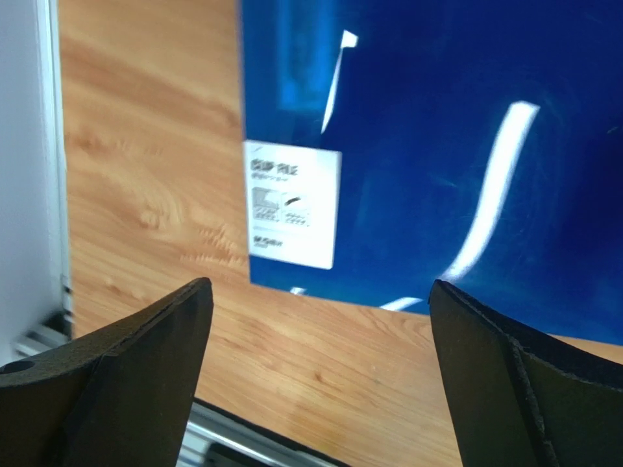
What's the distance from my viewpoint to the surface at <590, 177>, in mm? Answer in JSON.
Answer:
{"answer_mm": 198}
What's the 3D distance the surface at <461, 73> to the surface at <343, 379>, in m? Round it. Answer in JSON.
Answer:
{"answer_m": 0.22}
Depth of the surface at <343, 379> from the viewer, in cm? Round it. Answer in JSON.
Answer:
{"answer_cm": 31}
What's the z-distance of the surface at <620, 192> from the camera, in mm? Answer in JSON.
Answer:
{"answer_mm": 197}
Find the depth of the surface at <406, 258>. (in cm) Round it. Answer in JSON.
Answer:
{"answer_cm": 24}
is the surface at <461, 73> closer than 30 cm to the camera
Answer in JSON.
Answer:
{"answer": true}
